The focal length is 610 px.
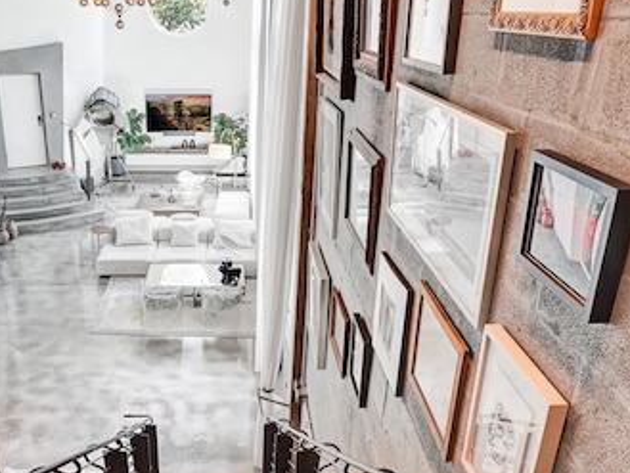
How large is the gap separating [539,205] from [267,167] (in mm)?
3971

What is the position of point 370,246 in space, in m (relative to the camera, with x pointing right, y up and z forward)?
(0.20, -0.04, 2.50)

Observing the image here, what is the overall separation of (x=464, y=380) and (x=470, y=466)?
20cm

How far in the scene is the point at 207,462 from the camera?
5.36 metres

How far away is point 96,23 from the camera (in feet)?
43.0

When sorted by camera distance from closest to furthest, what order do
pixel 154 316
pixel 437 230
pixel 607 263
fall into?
pixel 607 263 → pixel 437 230 → pixel 154 316

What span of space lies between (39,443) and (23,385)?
0.99 metres

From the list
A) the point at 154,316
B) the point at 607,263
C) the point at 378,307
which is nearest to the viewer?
the point at 607,263

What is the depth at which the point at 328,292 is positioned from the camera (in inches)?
137

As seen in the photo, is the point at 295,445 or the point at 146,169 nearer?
the point at 295,445

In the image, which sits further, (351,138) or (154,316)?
(154,316)

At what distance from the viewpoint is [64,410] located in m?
5.68

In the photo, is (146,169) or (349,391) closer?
(349,391)

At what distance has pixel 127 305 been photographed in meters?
7.83

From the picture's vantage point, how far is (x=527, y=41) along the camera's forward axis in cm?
136

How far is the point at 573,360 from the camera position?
1.18 m

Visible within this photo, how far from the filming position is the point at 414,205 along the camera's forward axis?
1.97 meters

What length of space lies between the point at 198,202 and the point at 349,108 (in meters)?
9.05

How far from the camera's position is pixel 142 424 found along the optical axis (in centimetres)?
338

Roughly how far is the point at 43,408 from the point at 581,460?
222 inches

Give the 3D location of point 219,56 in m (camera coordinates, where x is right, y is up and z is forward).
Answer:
(-2.26, 4.16, 14.19)

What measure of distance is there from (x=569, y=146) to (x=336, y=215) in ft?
6.74

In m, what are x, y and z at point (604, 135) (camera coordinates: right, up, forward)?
(0.45, 0.16, 1.09)
